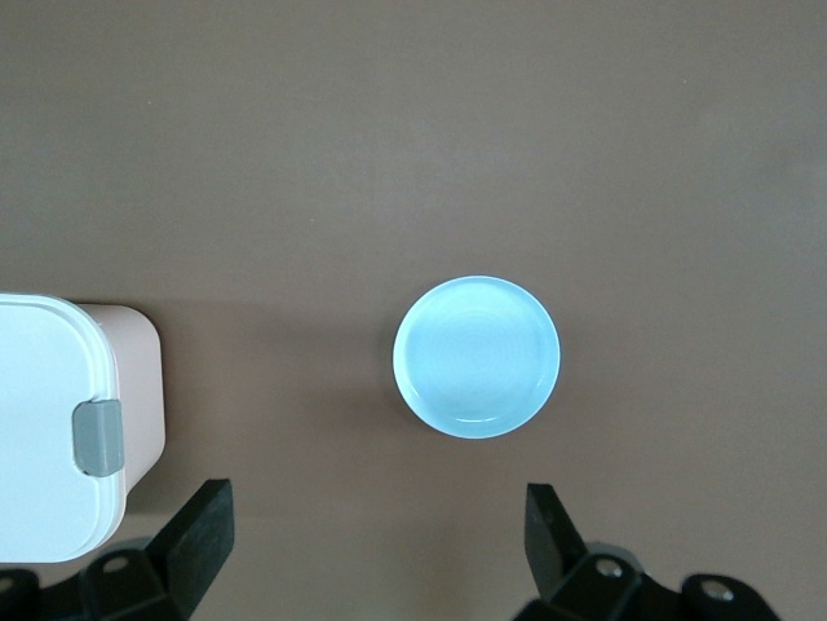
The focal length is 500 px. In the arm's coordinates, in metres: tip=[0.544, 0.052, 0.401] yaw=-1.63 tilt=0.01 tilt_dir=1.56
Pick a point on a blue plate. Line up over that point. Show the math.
Blue plate: pixel (478, 343)
Spot straight below the gripper: (408, 325)
Error right in the picture ≈ 0.080 m
Error up in the picture ≈ -0.023 m
Picture right, in the arm's axes = (cos(yaw), sin(yaw)) = (cos(-1.63), sin(-1.63)) = (-0.059, -0.998)
Picture up, in the arm's axes = (-sin(yaw), cos(yaw)) = (0.998, -0.059)
Move = error right * picture right + error up * picture up = 0.080 * (-0.059, -0.998) + (-0.023) * (0.998, -0.059) = (-0.028, -0.078) m
Goal = tip + move = (0.544, 0.052) + (-0.028, -0.078) = (0.516, -0.026) m
Length of the move = sqrt((-0.028)^2 + (-0.078)^2) = 0.083 m
Lined up before moving (within 0.02 m)? 0.083 >= 0.02, so no
